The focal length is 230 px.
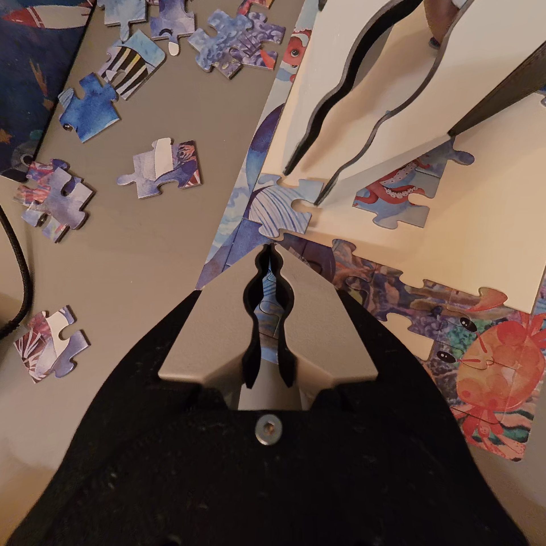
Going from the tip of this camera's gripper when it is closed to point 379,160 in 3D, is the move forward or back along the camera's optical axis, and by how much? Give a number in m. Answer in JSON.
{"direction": "back", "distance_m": 0.049}

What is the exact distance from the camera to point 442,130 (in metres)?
0.089

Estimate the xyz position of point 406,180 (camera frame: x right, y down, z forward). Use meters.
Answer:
(0.088, -0.061, 0.152)

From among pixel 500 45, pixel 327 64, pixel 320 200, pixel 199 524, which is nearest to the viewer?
pixel 199 524

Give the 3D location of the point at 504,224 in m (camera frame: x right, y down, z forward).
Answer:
(0.145, -0.030, 0.144)

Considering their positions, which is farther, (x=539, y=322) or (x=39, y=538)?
(x=539, y=322)

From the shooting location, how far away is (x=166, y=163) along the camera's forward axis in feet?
0.544

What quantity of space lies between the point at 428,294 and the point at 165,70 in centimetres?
24.7

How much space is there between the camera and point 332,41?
9.2 cm

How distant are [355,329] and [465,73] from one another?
9.7 cm

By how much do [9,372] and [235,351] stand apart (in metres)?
0.204

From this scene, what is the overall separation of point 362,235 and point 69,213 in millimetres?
209

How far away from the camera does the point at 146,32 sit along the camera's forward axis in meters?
0.178

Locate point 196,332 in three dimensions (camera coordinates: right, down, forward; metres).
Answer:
(-0.026, 0.020, 0.078)

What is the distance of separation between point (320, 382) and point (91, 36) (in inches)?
11.53

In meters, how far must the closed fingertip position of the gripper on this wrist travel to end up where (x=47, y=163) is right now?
0.187

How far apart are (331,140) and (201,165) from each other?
3.67 inches

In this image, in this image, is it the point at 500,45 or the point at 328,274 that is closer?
the point at 500,45

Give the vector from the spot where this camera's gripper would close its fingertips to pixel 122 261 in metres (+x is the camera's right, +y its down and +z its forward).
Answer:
(-0.108, 0.006, 0.011)

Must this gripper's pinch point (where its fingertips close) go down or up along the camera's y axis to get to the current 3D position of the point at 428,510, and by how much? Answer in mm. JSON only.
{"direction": "down", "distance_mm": 56}

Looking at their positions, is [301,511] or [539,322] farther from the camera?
[539,322]

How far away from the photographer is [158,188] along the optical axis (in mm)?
166

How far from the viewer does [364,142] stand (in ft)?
0.512

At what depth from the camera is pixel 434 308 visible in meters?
0.144

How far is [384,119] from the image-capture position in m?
0.095

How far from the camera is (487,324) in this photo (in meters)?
0.140

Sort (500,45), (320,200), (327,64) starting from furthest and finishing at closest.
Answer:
(320,200) > (327,64) > (500,45)
